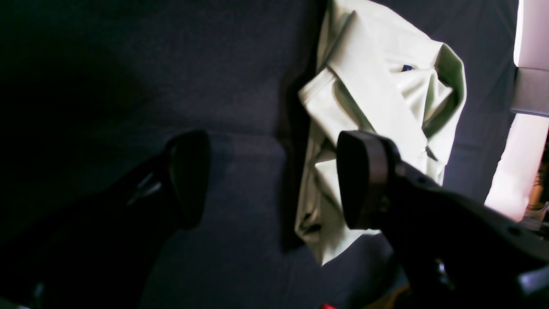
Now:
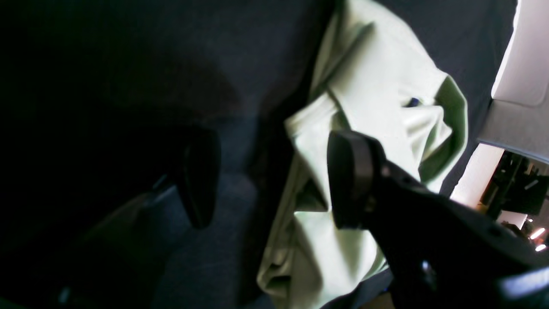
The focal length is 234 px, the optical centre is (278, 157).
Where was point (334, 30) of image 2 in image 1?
[328, 22]
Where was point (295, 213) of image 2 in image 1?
[316, 165]
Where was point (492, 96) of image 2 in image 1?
[516, 64]
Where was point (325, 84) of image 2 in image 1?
[325, 62]
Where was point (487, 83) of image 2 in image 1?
[506, 52]
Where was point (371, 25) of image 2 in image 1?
[354, 12]
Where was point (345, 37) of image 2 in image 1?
[336, 26]
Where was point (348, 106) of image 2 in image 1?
[344, 76]
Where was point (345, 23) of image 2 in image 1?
[334, 15]
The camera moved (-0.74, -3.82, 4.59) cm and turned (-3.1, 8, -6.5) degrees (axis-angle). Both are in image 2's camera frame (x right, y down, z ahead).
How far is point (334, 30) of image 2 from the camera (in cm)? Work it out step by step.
Match in image 1: (328, 22)
Lens distortion: small
Without the rotation = (328, 22) rotated by (3.1, -8, 6.5) degrees = (311, 13)
Shift in x = 311 - 334 = -23 px
Pixels from centre = 311 - 278 = 33 px
Depth = (focal length * move right - pixels from centre * move ahead) / shift = (234 * (-0.74) - 33 * 4.59) / (-23) = (-173.16 - 151.47) / (-23) = -324.63 / (-23) = 14.1 cm
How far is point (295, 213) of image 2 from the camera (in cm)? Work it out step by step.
Match in image 1: (316, 165)
Lens distortion: small
Without the rotation = (316, 165) rotated by (3.1, -8, 6.5) degrees = (283, 155)
Shift in y = 155 - 213 = -58 px
Pixels from centre = 155 - 157 = -2 px
Depth = (focal length * move down - pixels from centre * move ahead) / shift = (234 * (-3.82) - (-2) * 4.59) / (-58) = (-893.88 - (-9.18)) / (-58) = -884.7 / (-58) = 15.3 cm
